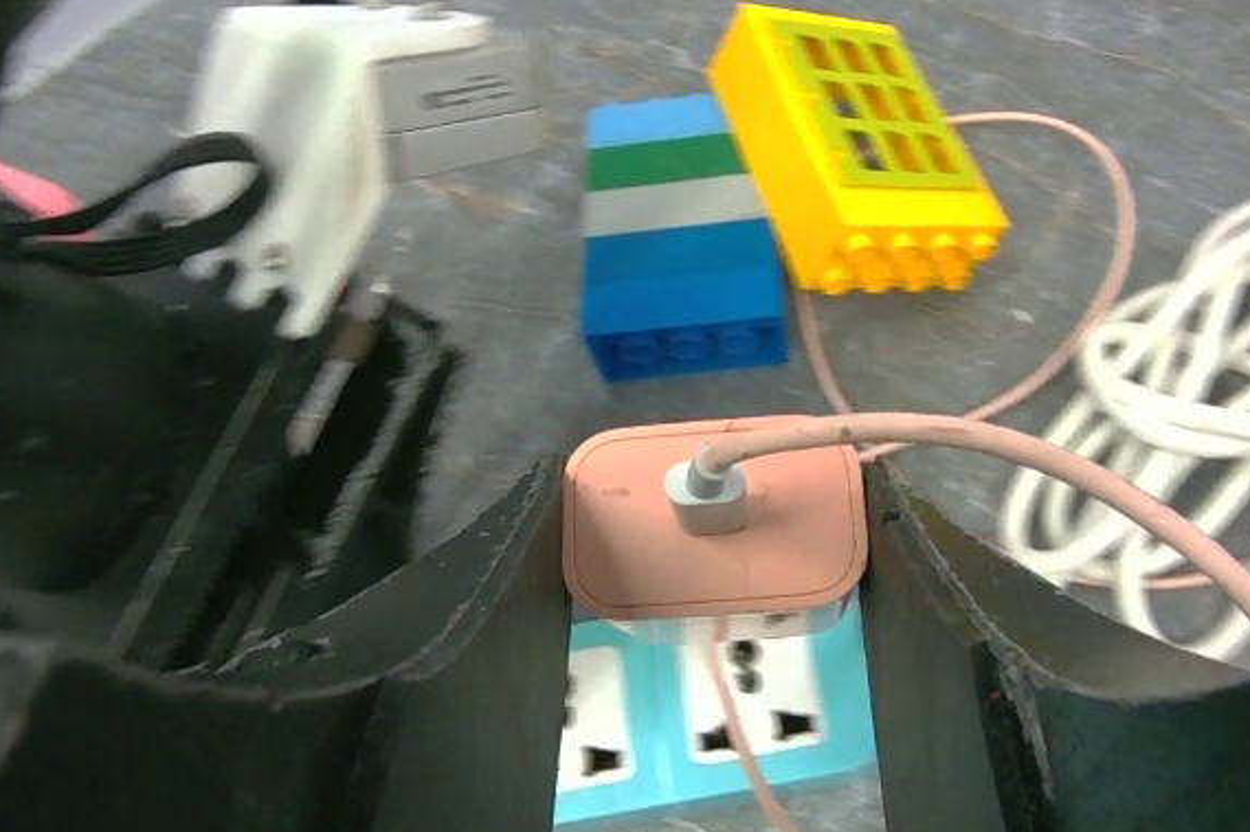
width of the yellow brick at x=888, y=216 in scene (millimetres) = 68
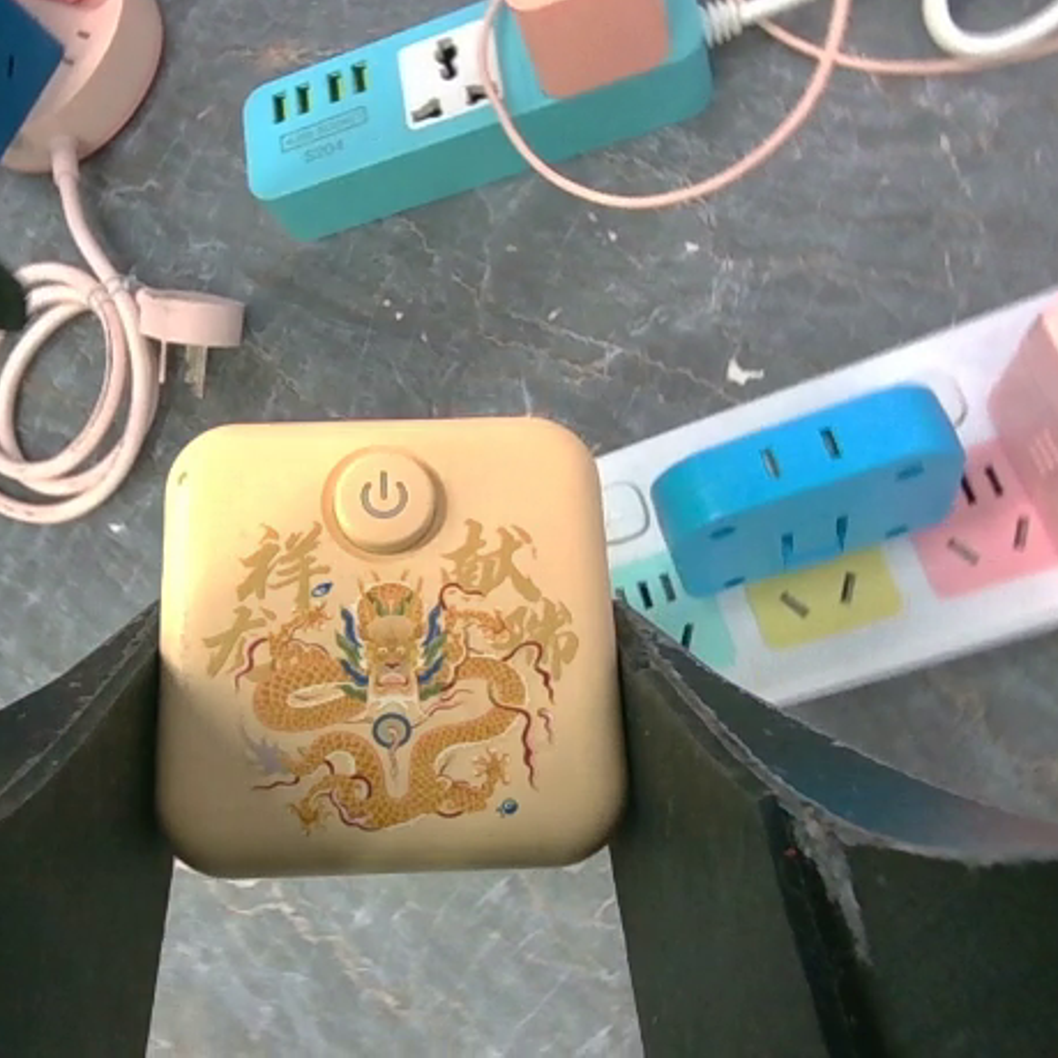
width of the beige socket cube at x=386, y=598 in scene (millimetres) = 54
